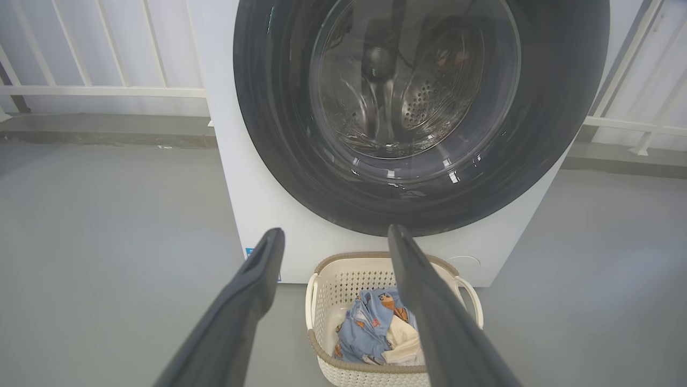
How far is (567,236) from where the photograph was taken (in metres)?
0.807

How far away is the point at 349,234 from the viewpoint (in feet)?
1.706

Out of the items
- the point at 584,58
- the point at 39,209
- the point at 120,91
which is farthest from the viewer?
the point at 120,91

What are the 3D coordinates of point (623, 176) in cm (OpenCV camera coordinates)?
(129.1, -5.9, 115.7)

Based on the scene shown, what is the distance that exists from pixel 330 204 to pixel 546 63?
34.8 cm

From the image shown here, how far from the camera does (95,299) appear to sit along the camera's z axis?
56.7cm

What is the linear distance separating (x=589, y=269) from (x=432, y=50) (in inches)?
29.52

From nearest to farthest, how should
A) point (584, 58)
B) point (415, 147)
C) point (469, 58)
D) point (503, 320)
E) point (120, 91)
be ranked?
point (584, 58) < point (469, 58) < point (415, 147) < point (503, 320) < point (120, 91)

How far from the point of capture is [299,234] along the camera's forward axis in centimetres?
52.0

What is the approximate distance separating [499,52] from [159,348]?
0.751m

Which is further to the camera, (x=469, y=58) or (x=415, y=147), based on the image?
(x=415, y=147)

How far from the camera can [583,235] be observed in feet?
2.656

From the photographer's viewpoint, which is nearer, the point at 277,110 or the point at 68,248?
the point at 277,110

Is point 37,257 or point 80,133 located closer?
point 37,257

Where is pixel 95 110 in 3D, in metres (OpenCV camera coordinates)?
(-1.095, -0.352, 1.165)

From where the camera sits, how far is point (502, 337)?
21.14 inches

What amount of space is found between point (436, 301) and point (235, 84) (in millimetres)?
385

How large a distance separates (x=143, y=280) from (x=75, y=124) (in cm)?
96.9

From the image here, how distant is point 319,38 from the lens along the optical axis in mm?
341

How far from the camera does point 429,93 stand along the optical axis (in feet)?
1.391

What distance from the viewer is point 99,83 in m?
1.046

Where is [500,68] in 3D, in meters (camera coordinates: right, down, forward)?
(0.225, -0.169, 0.369)

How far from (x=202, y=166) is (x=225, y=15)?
0.840 m
